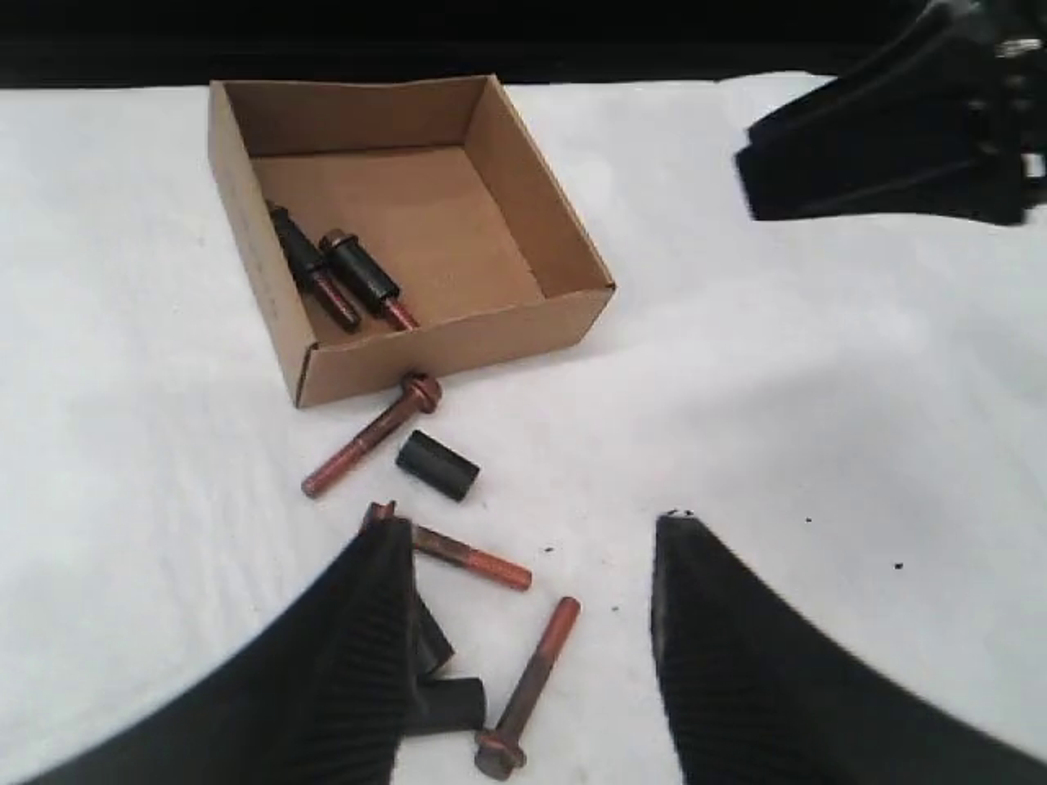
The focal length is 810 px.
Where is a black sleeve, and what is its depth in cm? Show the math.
Position in the image: (435, 468)
Edges: (402, 445), (471, 487)
Size in pixels = √((471 - 402)² + (487 - 445)²) = 81 px
Real size ≈ 3.4 cm
Distance from the camera = focal length · real size / size in pixels = 810 · 3.4 / 81 = 34.0 cm
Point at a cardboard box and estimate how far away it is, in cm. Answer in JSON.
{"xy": [442, 336], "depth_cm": 34.9}
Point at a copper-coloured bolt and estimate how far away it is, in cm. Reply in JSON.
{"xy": [471, 560], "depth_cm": 32.8}
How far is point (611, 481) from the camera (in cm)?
38.3
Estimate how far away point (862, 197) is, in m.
0.23
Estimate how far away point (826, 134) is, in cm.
22.8
